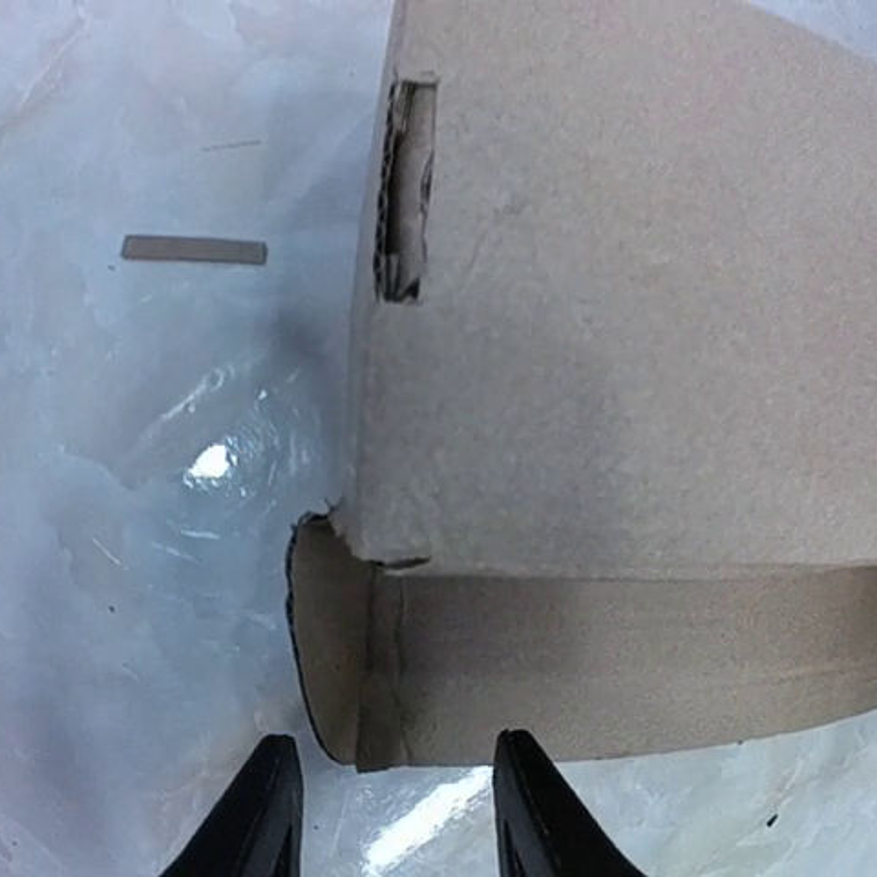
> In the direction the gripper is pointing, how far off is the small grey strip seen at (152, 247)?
Approx. 0.06 m.
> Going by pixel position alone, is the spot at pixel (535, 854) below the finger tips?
Yes.
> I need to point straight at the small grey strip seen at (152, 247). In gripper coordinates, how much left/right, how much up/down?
Shift 0.05 m left and 0.07 m up.
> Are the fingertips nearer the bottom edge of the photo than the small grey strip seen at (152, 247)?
Yes.
